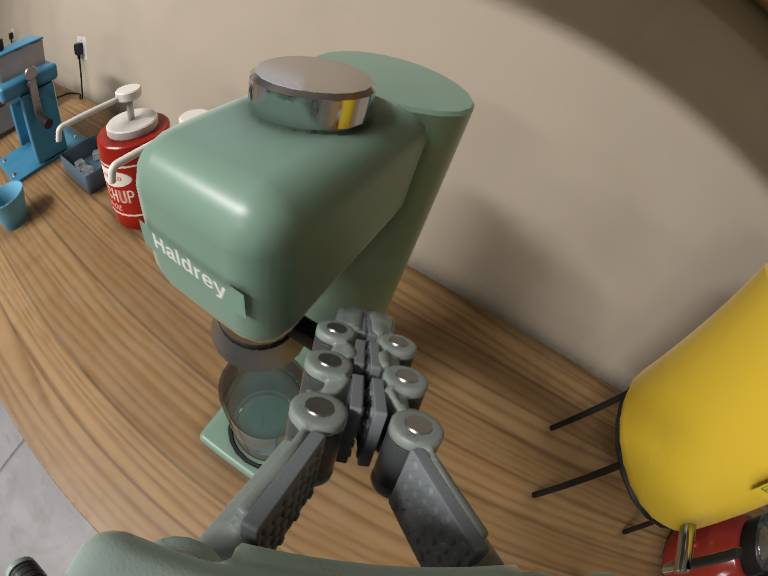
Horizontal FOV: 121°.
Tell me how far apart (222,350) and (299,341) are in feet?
0.164

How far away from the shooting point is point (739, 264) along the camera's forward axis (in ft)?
1.112

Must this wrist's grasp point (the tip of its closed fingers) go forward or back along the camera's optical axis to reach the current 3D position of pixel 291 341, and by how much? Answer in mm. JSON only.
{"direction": "forward", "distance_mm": 56}

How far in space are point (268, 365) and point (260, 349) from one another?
1.3cm

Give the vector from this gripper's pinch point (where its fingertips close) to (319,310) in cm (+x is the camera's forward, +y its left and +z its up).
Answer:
(14.4, 4.3, 0.7)

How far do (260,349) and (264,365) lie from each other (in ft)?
0.039

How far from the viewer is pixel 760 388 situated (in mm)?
165

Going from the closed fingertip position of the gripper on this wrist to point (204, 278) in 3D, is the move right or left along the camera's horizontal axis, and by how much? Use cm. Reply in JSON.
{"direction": "left", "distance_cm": 5.5}

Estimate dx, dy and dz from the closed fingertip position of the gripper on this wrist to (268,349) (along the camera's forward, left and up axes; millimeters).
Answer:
(46, 55, -9)

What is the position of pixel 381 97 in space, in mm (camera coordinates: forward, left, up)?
(161, 1, 94)

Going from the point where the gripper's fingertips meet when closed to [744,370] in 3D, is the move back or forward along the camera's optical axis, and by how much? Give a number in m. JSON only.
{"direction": "forward", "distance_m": 0.038}

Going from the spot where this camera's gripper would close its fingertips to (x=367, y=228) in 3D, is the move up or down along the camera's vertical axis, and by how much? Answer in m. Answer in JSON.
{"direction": "up", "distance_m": 0.053}

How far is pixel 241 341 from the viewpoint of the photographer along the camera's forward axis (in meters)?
0.183

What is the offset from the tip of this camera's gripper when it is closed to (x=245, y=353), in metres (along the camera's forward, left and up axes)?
(0.043, 0.068, -0.011)

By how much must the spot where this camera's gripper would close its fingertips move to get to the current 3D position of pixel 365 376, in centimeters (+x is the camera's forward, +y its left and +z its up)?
(-2.9, -0.3, -0.4)

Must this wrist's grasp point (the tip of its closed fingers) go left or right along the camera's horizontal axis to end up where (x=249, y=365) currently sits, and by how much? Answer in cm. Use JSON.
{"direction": "left", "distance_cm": 6.7}

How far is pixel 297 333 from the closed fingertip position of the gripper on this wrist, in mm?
51

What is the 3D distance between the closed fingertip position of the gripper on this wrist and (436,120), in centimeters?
11.8

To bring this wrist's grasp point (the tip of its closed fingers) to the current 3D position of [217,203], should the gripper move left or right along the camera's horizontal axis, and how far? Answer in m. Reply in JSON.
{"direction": "left", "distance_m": 0.040}

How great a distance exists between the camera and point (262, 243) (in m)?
0.100
